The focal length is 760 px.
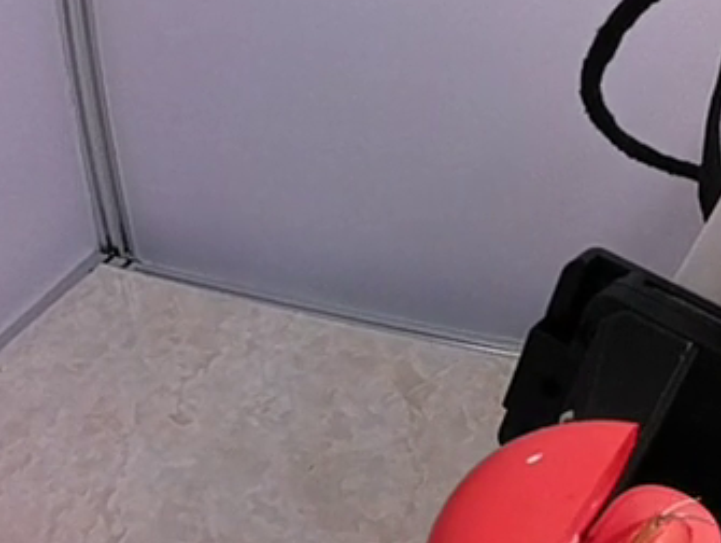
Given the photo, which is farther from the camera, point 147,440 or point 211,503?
point 147,440

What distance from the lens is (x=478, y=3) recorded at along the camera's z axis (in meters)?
0.61

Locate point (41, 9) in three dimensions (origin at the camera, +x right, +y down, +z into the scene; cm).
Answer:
(-35.0, -27.1, 74.0)

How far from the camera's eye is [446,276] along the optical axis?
0.77 meters

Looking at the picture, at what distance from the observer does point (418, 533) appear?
53.6 cm

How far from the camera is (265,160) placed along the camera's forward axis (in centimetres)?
78.4

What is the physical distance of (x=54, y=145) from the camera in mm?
810

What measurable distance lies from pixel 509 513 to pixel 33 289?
0.83 meters

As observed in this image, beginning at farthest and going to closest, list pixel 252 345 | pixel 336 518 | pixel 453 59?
1. pixel 252 345
2. pixel 453 59
3. pixel 336 518

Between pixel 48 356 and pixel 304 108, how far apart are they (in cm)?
35.8

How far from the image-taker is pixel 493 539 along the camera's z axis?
0.09 metres

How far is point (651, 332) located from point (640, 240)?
0.55m

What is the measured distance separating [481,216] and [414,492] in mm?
280

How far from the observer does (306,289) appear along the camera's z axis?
2.796ft

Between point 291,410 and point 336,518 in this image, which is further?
point 291,410

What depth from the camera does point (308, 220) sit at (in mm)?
802

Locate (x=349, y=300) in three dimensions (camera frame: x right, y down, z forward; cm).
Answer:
(-1.2, 3.2, 83.4)

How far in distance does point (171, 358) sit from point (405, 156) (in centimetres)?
29.8

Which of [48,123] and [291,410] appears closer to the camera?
[291,410]

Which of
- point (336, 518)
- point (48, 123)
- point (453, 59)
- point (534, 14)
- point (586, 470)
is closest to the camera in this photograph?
point (586, 470)

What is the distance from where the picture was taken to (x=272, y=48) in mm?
713

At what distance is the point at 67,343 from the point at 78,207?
0.20 metres

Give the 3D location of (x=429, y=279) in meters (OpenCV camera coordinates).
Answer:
(0.071, 0.008, 0.782)
